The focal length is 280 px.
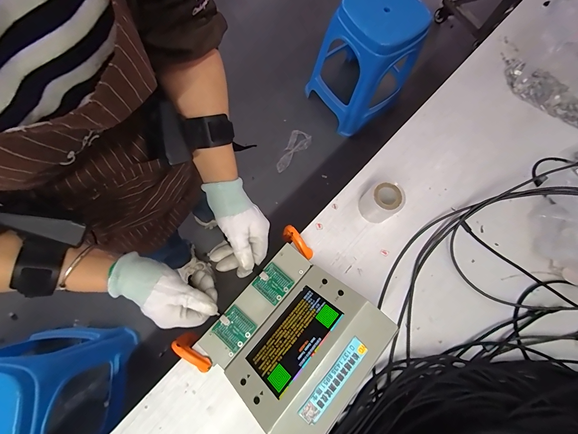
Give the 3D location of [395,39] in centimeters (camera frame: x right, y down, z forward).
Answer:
(36.5, -60.9, 97.3)

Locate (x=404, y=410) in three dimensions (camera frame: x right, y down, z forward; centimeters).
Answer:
(13.7, 22.9, 33.6)

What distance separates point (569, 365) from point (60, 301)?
4.447ft

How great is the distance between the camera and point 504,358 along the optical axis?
1.279ft

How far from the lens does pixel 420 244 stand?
430 millimetres

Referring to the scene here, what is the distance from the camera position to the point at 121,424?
0.339 meters

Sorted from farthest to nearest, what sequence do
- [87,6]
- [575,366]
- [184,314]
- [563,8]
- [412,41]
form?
[412,41] → [563,8] → [575,366] → [184,314] → [87,6]

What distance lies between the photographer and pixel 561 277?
425 mm

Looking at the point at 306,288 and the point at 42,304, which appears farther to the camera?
the point at 42,304

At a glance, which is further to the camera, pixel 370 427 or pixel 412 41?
pixel 412 41

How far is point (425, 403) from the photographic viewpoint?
334 mm

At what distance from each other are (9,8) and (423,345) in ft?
1.649

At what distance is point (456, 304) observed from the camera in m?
0.408

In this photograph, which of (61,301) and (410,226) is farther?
(61,301)

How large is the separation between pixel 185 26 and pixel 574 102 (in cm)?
65.4

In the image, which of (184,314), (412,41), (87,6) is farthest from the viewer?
(412,41)

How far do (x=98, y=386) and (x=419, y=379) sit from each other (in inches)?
43.63

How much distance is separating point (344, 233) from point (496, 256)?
0.774 ft

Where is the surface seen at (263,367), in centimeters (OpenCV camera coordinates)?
(-2.9, 17.1, 32.0)

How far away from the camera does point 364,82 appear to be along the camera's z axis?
3.578ft

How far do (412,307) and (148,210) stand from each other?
44.6cm

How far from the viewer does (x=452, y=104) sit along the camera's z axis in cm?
54.5

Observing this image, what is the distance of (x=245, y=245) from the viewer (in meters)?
0.357
